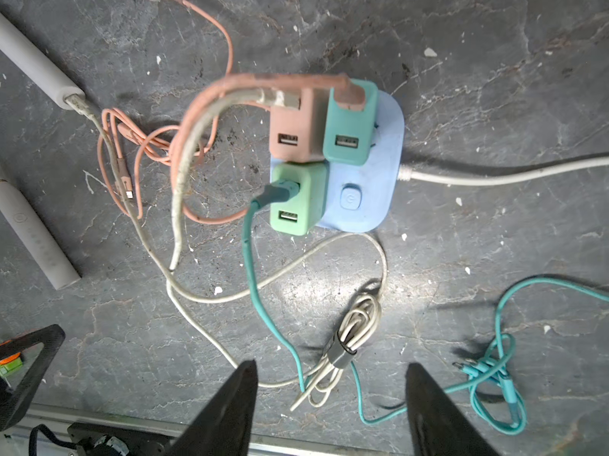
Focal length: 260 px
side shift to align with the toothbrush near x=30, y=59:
11.3 inches to the left
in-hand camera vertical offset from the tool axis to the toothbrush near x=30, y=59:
4.5 inches up
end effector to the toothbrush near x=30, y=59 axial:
8.4 inches
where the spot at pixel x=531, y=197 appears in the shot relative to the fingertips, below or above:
above
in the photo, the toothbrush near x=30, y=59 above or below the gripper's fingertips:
above
